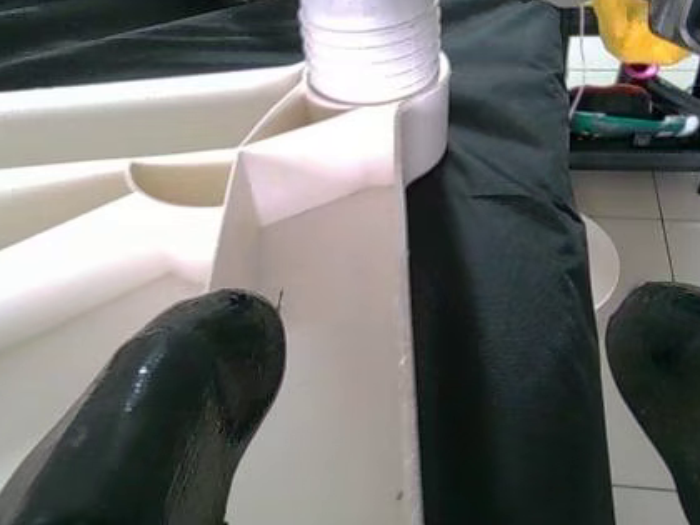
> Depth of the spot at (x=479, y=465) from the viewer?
The depth is 18.6 cm.
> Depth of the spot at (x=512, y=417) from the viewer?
The depth is 19.6 cm.
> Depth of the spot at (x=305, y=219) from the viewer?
The depth is 25.6 cm.
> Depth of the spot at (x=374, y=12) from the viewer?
The depth is 24.9 cm.
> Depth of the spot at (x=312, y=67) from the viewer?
The depth is 27.1 cm.
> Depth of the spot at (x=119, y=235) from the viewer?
The depth is 22.2 cm.
